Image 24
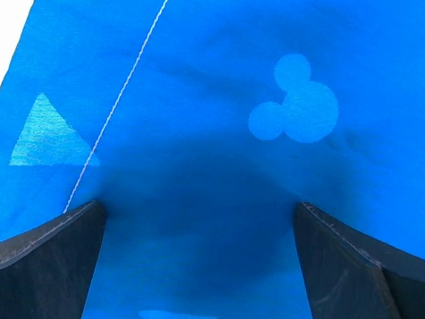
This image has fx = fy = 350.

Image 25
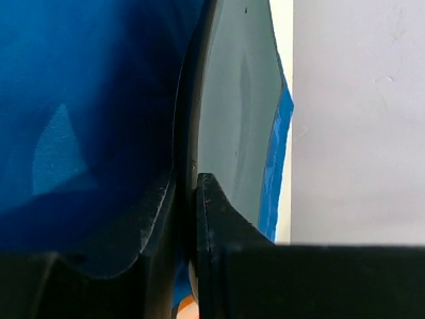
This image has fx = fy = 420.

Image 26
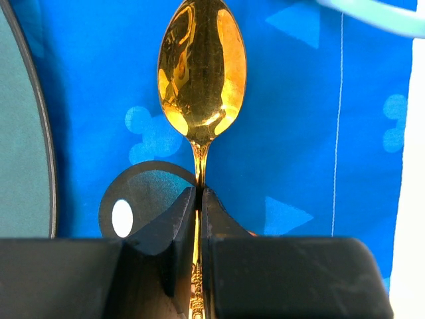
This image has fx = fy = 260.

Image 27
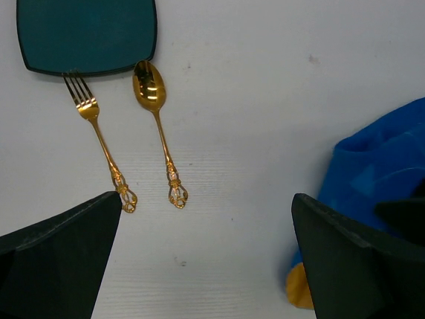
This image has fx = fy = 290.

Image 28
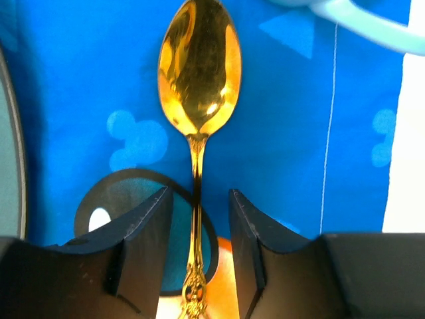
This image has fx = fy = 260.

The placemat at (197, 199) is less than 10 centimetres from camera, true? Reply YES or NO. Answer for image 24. NO
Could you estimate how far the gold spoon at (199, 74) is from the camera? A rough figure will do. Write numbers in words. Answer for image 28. thirteen centimetres
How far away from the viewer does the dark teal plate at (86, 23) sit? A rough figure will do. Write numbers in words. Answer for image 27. forty centimetres
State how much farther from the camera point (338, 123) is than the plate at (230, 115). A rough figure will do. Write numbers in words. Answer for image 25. forty-six centimetres
